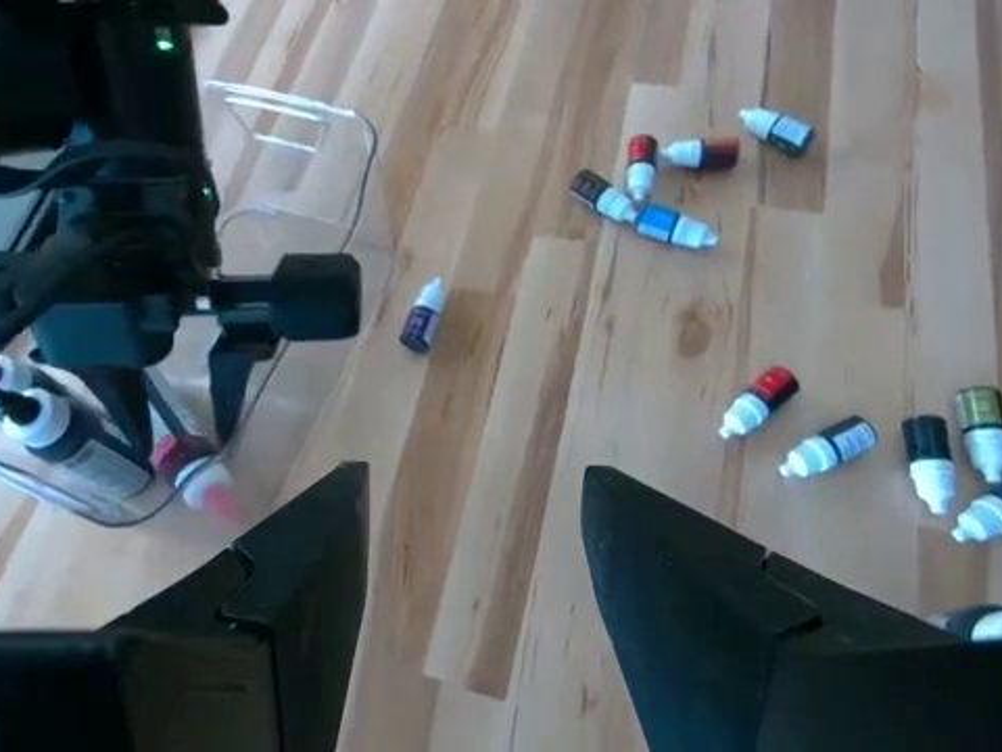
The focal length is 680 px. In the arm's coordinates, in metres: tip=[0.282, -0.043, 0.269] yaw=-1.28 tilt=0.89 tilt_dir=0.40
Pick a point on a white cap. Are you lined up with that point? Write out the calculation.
White cap: pixel (990, 519)
Going straight down, the gripper lands at: (517, 688)
Error right in the picture ≈ 0.231 m
Error up in the picture ≈ 0.068 m
Picture right, in the arm's axes = (cos(yaw), sin(yaw)) = (cos(-1.28), sin(-1.28)) = (0.287, -0.958)
Picture up, in the arm's axes = (-sin(yaw), cos(yaw)) = (0.958, 0.287)
Move = error right × picture right + error up × picture up = 0.231 × (0.287, -0.958) + 0.068 × (0.958, 0.287) = (0.131, -0.202) m
Goal = tip + move = (0.282, -0.043) + (0.131, -0.202) = (0.413, -0.245) m
Distance to move = √(0.131² + (-0.202)²) = 0.241 m
Lined up (within 0.02 m)? 0.241 ≥ 0.02, so no
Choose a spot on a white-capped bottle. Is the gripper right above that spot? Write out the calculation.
White-capped bottle: pixel (846, 439)
Going straight down, the gripper lands at: (517, 688)
Error right in the picture ≈ 0.176 m
Error up in the picture ≈ 0.110 m
Picture right, in the arm's axes = (cos(yaw), sin(yaw)) = (cos(-1.28), sin(-1.28)) = (0.287, -0.958)
Picture up, in the arm's axes = (-sin(yaw), cos(yaw)) = (0.958, 0.287)
Move = error right × picture right + error up × picture up = 0.176 × (0.287, -0.958) + 0.110 × (0.958, 0.287) = (0.156, -0.137) m
Goal = tip + move = (0.282, -0.043) + (0.156, -0.137) = (0.438, -0.180) m
Distance to move = √(0.156² + (-0.137)²) = 0.208 m
Lined up (within 0.02 m)? 0.208 ≥ 0.02, so no
